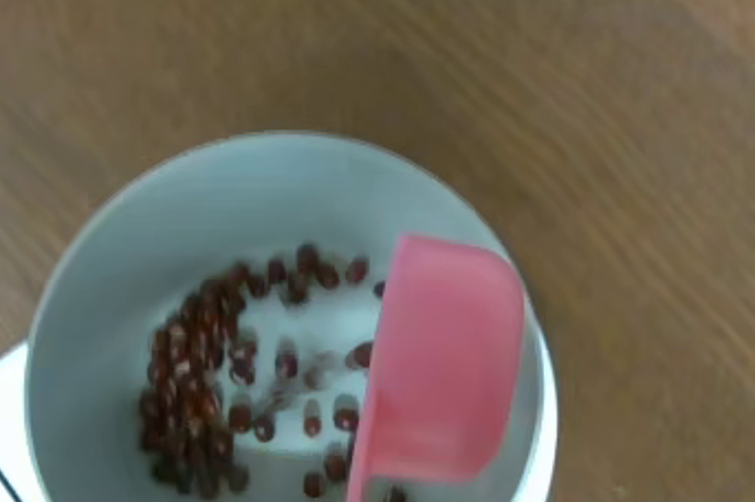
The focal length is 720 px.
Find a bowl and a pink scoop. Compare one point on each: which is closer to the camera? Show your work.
Bowl: at (265, 192), depth: about 19.5 cm
Pink scoop: at (445, 359), depth: about 11.4 cm
Comparison: 11.4 < 19.5
Answer: pink scoop
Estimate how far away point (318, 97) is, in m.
0.280
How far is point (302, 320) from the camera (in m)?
0.214
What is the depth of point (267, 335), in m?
0.212
